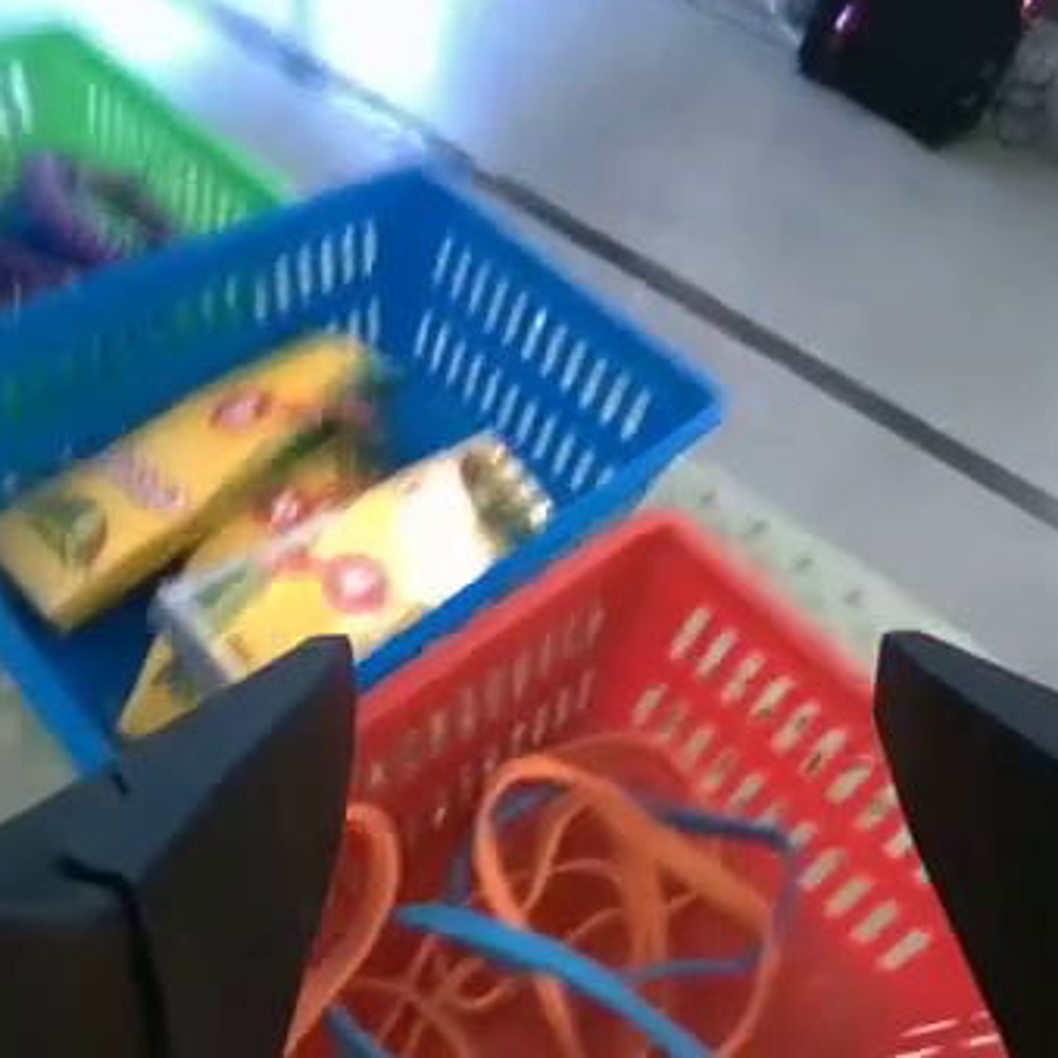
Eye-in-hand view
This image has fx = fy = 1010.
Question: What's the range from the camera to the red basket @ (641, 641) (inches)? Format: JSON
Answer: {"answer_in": 8.5}

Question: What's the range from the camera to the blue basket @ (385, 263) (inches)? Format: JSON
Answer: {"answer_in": 10.8}

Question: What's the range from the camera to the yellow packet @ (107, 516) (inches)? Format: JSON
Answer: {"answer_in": 8.6}

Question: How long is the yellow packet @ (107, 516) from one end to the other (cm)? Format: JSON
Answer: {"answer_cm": 9.4}

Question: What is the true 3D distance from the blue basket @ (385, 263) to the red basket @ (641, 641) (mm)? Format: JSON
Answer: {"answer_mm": 128}

